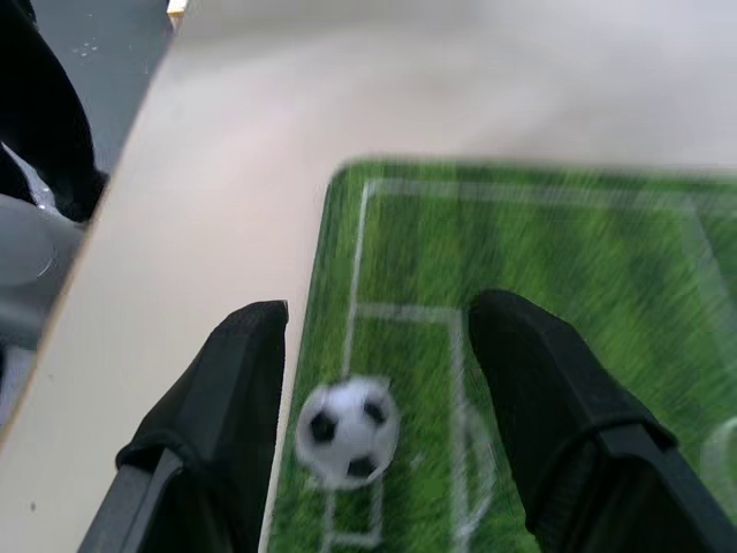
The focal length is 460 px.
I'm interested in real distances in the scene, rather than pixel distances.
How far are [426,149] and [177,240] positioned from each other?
90 millimetres

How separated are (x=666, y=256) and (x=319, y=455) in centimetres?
11.7

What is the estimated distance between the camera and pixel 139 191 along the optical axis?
15.5cm

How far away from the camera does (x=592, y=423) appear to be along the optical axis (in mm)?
60

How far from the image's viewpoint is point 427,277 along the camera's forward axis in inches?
5.34

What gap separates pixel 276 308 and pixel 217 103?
113 mm

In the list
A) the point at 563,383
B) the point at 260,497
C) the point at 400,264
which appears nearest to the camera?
the point at 563,383

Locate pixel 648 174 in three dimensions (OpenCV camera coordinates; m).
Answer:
(0.098, -0.035, 0.154)

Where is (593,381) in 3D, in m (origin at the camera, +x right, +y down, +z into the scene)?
(0.033, 0.015, 0.064)

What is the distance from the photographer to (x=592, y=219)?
14.5cm

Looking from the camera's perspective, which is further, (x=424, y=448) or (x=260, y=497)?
(x=424, y=448)

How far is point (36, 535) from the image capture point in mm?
104

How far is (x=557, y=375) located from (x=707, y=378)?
0.263ft

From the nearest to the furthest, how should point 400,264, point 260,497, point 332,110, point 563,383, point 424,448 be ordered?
1. point 563,383
2. point 260,497
3. point 424,448
4. point 400,264
5. point 332,110

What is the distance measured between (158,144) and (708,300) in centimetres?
18.7

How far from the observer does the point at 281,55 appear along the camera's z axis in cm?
19.8

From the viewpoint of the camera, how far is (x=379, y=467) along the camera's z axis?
10.5 centimetres

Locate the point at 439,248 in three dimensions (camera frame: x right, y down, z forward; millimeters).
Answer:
(24, -8, 141)

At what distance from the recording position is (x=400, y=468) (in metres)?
0.110

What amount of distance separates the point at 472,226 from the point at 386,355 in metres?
0.051

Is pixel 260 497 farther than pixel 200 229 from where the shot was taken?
No

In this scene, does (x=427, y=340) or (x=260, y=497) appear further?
(x=427, y=340)

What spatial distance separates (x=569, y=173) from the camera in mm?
156
